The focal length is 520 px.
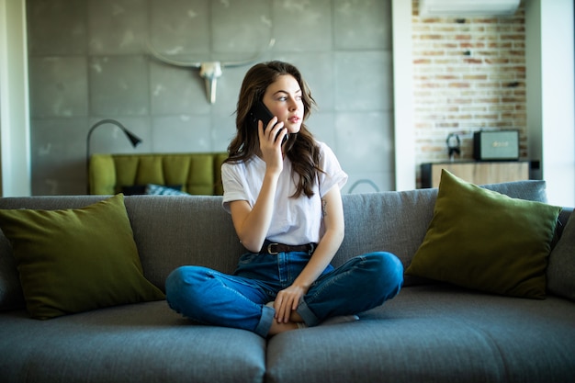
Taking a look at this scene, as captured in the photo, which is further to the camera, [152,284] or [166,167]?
[166,167]

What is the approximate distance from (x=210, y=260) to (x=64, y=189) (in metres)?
3.41

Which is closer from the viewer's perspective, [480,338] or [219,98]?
[480,338]

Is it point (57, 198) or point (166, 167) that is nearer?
point (57, 198)

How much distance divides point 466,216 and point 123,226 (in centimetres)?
123

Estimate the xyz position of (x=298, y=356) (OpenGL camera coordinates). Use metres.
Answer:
(0.03, -0.41, -1.29)

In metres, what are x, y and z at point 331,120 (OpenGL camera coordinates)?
(0.41, 0.67, -4.91)

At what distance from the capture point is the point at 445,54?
16.3ft

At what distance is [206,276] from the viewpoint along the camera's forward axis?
154cm

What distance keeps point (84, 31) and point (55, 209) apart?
337 centimetres

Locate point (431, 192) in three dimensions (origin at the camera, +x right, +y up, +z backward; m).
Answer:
(0.57, 0.00, -2.08)

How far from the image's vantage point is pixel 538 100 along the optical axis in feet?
15.8

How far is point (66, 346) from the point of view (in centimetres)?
136

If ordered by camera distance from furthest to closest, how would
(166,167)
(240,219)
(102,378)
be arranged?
(166,167), (240,219), (102,378)

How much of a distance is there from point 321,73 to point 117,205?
10.9 feet

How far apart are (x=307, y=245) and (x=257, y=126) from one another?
0.49m

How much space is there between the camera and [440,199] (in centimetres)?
196

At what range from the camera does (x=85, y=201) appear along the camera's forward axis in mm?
2016

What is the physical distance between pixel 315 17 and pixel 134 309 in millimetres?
3806

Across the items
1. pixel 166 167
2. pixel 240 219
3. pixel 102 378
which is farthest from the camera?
pixel 166 167

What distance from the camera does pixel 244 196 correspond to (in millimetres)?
1854

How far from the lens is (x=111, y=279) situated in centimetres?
174

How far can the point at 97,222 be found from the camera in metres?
1.83
